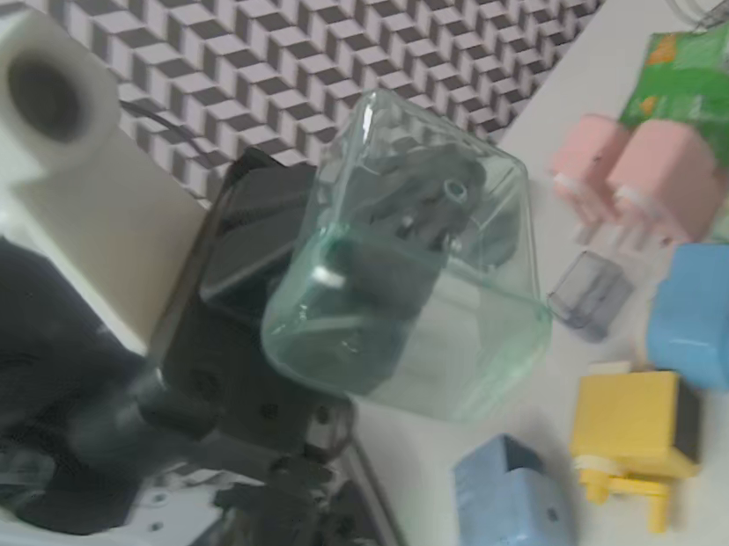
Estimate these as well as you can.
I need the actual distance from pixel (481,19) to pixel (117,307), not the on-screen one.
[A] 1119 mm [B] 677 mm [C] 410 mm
[B] 677 mm
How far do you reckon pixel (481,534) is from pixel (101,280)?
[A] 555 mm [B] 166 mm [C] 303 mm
[C] 303 mm
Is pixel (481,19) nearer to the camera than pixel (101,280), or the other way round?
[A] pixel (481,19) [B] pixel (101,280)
[B] pixel (101,280)
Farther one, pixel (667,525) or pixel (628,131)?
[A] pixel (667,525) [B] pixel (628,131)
[B] pixel (628,131)
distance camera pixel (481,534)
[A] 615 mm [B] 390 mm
[B] 390 mm
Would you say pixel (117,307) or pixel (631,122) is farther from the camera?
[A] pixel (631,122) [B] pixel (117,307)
[A] pixel (631,122)
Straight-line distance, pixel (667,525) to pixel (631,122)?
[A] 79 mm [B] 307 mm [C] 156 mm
[B] 307 mm
